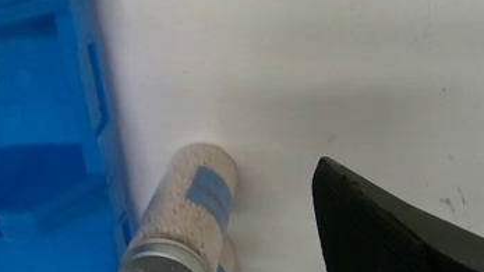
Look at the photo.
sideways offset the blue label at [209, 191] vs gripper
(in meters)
right by 0.033

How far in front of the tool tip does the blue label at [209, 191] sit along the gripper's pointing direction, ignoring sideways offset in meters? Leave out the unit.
0.118

